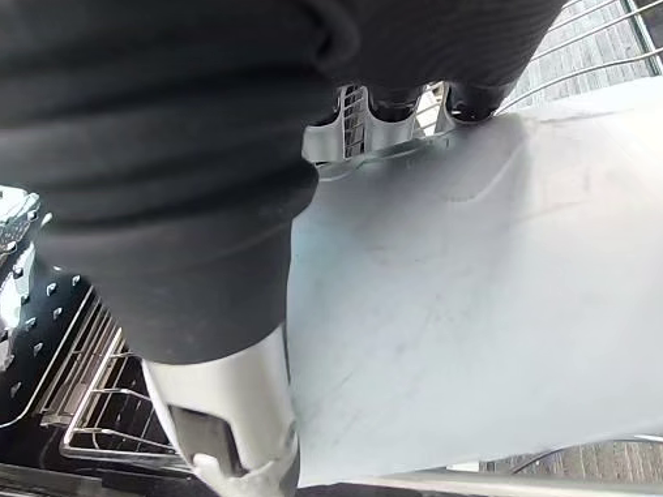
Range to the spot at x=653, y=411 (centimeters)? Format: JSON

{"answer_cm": 8.1}

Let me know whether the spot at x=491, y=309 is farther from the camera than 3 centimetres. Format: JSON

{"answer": true}

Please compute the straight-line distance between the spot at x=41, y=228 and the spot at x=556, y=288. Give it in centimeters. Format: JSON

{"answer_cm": 9.2}

